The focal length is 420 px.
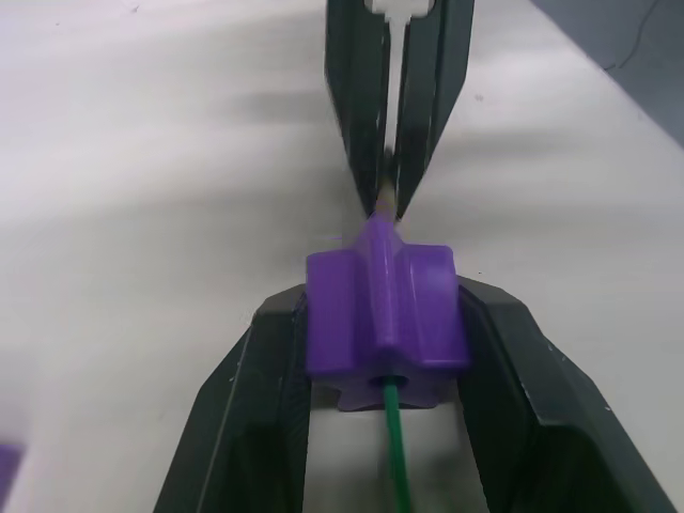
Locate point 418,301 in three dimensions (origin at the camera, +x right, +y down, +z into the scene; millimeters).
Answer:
(15, 9, 81)

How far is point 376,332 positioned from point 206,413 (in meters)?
0.03

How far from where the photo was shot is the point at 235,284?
0.372 feet

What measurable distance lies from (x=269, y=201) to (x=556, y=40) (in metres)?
0.14

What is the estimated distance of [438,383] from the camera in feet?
0.26

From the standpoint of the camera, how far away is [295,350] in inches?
2.78

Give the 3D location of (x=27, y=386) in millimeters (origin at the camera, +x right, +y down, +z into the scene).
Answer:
(-78, 32, 103)

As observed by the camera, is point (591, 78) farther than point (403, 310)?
Yes

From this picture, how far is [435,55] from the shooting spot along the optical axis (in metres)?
0.10

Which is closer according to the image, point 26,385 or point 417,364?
point 417,364

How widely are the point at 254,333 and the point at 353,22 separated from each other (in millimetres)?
74

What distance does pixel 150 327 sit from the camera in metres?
0.11

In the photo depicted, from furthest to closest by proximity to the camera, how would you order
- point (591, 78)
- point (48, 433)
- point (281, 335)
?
point (591, 78) → point (48, 433) → point (281, 335)

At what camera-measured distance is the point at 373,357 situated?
7.2cm

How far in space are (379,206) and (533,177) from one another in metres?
0.05

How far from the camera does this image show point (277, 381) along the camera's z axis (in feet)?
0.21

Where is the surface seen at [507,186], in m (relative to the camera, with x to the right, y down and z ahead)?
(0.049, -0.020, 0.124)

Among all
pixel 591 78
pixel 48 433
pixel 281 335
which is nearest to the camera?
pixel 281 335

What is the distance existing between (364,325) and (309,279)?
0.058 feet

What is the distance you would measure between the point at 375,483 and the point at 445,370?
2.8 centimetres

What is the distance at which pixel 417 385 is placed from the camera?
0.08 m

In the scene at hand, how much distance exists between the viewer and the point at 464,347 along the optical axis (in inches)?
3.01
